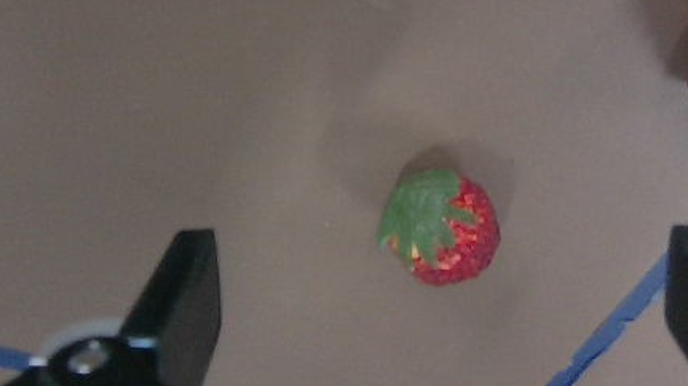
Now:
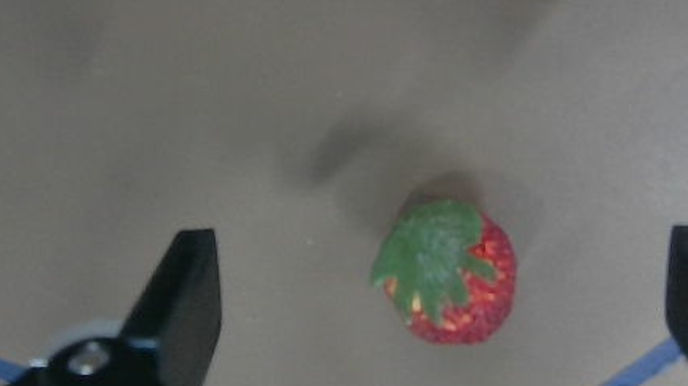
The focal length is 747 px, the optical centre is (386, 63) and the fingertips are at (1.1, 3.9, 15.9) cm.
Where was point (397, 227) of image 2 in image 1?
[393, 195]
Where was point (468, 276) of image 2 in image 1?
[452, 223]
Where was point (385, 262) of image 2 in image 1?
[386, 224]
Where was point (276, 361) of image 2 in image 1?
[300, 326]
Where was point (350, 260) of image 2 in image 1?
[356, 228]
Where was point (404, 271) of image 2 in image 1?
[401, 228]
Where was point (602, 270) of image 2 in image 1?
[578, 214]
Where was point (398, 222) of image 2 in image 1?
[393, 192]
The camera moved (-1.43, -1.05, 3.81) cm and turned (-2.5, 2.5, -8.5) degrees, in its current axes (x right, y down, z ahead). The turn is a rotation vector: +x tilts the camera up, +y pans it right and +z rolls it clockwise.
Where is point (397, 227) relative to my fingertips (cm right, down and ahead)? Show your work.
Match in image 1: (393, 195)
Lens distortion: small
Corrected for the turn = (393, 195) rotated by (2.5, -2.5, 8.5) degrees = (343, 159)
Parallax in y = 159 - 227 = -68 px
Pixels from centre = 159 - 63 = 96 px
Depth = (focal length · move down - pixels from centre · move ahead) / parallax = (747 · (-1.05) - 96 · 3.81) / (-68) = (-784.35 - 365.76) / (-68) = -1150.11 / (-68) = 16.9 cm
Right of the camera = (x - centre x) · depth / focal length = (397 - 386) · 16.9 / 747 = 0.2 cm
Down from the camera = (y - centre y) · depth / focal length = (227 - 63) · 16.9 / 747 = 3.7 cm
Offset = (right, down, depth) - fingertips = (0.2, 3.7, 16.9) - (1.1, 3.9, 15.9) = (-0.9, -0.2, 1.0) cm
Between the fingers? maybe
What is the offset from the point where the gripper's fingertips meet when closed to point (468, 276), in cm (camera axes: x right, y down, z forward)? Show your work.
Match in image 1: (452, 223)
Lens distortion: small
Corrected for the turn = (452, 223) rotated by (2.5, -2.5, 8.5) degrees = (397, 194)
Parallax in y = 194 - 276 = -82 px
Pixels from centre = 194 - 63 = 131 px
Depth = (focal length · move down - pixels from centre · move ahead) / parallax = (747 · (-1.05) - 131 · 3.81) / (-82) = (-784.35 - 499.11) / (-82) = -1283.46 / (-82) = 15.7 cm
Right of the camera = (x - centre x) · depth / focal length = (468 - 386) · 15.7 / 747 = 1.7 cm
Down from the camera = (y - centre y) · depth / focal length = (276 - 63) · 15.7 / 747 = 4.5 cm
Offset = (right, down, depth) - fingertips = (1.7, 4.5, 15.7) - (1.1, 3.9, 15.9) = (0.6, 0.6, -0.2) cm
Between the fingers? yes
